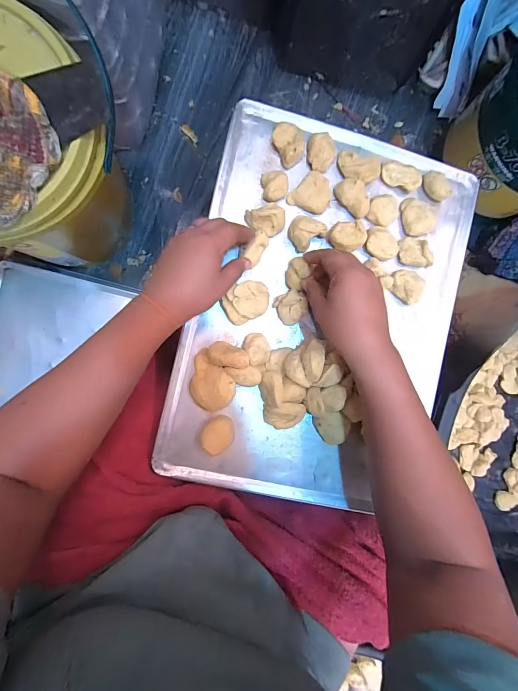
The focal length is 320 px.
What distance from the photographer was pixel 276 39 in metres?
0.671

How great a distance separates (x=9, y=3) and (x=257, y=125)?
0.311 metres

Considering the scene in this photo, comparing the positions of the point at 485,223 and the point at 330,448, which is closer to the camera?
the point at 330,448

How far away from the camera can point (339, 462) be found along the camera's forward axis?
0.404 m

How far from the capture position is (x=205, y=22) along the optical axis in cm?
68.4

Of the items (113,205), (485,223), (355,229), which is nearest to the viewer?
(355,229)

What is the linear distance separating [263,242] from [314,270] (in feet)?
0.231

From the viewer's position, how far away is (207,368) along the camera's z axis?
14.71 inches

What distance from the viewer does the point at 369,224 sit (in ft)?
1.328

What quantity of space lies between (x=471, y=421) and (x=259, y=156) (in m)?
0.712

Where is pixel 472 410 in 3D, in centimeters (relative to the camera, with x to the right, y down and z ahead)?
(48.4, 14.7, 73.0)

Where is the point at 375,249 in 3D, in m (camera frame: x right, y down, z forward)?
(0.143, -0.118, 0.396)

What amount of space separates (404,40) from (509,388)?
766mm

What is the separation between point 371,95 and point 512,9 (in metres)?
0.299

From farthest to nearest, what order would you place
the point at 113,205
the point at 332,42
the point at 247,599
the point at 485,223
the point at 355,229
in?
the point at 485,223 → the point at 332,42 → the point at 113,205 → the point at 355,229 → the point at 247,599

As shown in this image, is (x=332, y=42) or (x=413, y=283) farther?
(x=332, y=42)

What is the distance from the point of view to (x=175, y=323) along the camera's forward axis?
0.314m

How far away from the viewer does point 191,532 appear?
0.348 m

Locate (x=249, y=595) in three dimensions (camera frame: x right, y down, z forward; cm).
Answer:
(-1.0, 25.0, 32.2)

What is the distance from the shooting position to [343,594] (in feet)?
1.217

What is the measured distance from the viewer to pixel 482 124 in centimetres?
57.8

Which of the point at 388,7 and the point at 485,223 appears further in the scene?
the point at 485,223

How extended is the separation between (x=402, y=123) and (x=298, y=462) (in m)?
0.785
